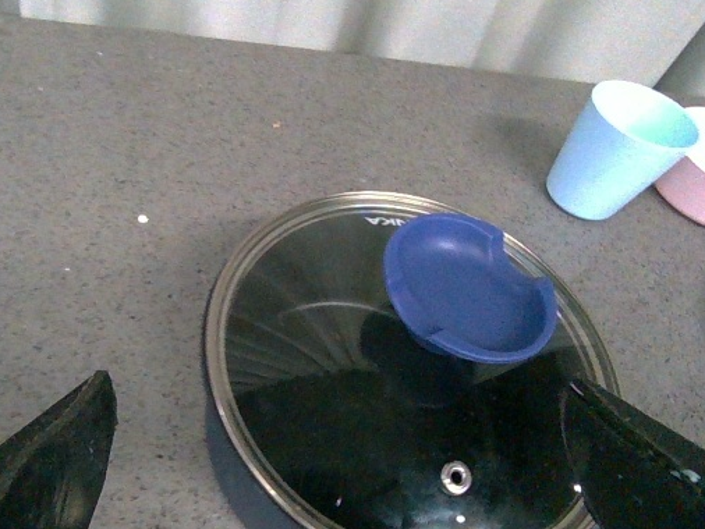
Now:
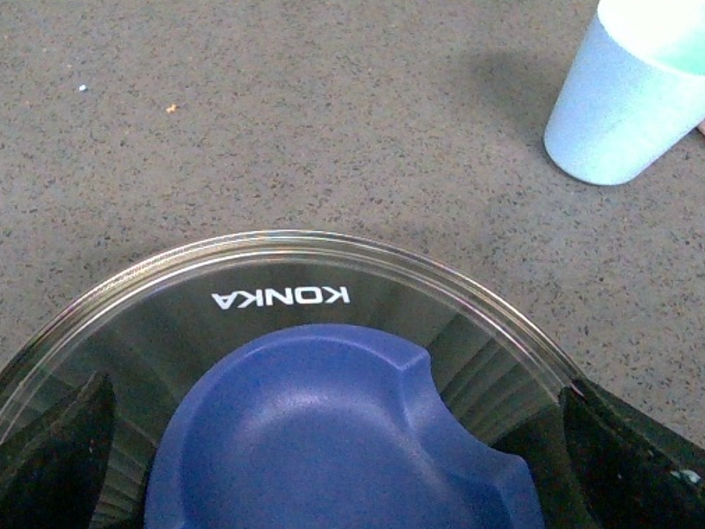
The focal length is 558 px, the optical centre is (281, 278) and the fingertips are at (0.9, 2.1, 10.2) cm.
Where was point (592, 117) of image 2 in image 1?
[582, 170]
